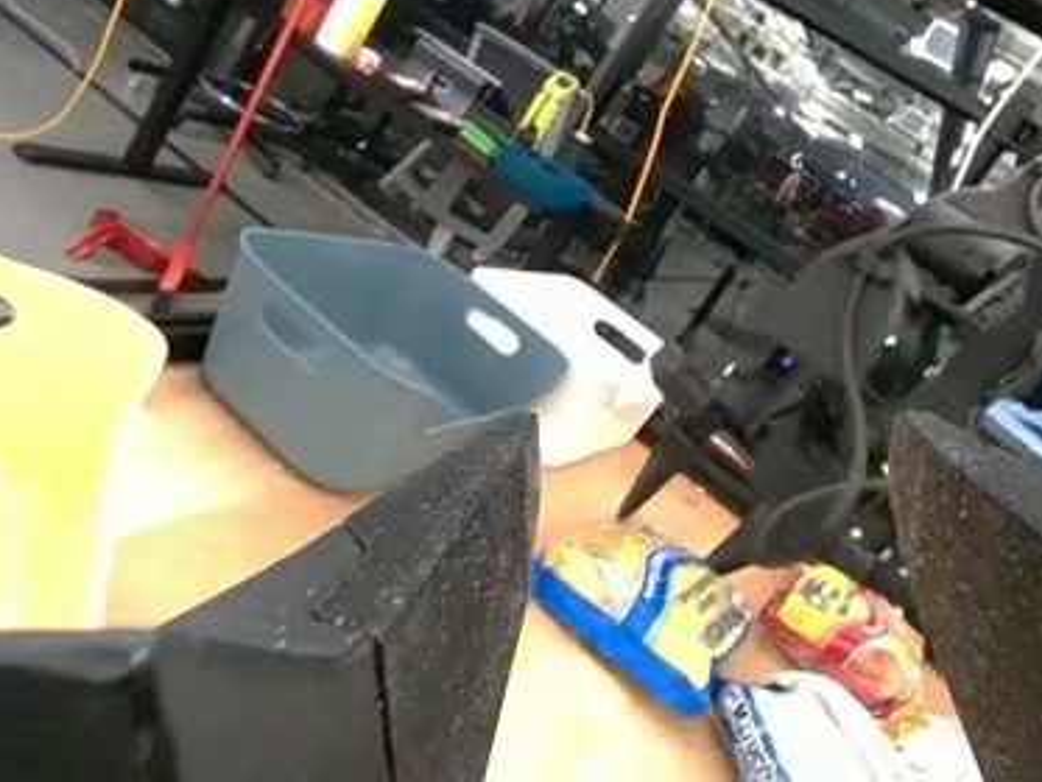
1. As the image shows it, is the yellow-and-blue soy sauce packet at (629, 590) left or right of the red-edged packet at (847, 638)?
a) right
b) left
b)
2. Can you confirm whether the yellow-and-blue soy sauce packet at (629, 590) is wider than 7 cm?
a) No
b) Yes
b)
